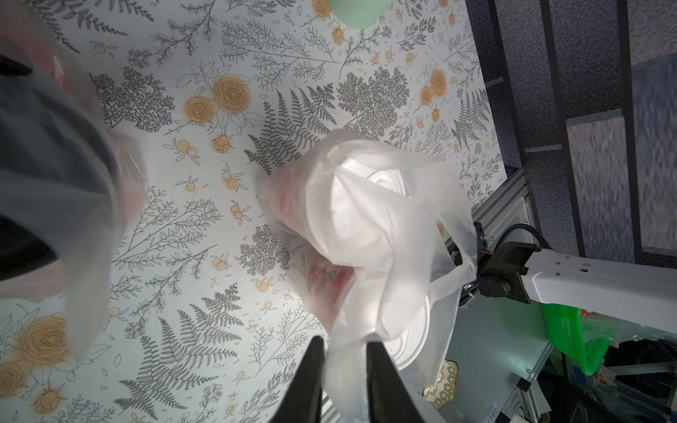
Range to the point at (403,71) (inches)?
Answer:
The estimated depth of the point at (403,71) from the camera is 15.9 inches.
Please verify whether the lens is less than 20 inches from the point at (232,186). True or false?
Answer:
True.
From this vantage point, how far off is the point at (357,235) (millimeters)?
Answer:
The camera is separated from the point at (357,235) by 161 millimeters.
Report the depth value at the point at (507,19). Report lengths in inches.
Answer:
Seen from the camera, the point at (507,19) lies at a depth of 19.2 inches.
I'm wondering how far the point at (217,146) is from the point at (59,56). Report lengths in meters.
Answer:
The point at (59,56) and the point at (217,146) sit about 0.141 meters from each other.
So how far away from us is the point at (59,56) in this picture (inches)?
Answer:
From the lens, the point at (59,56) is about 8.5 inches away.
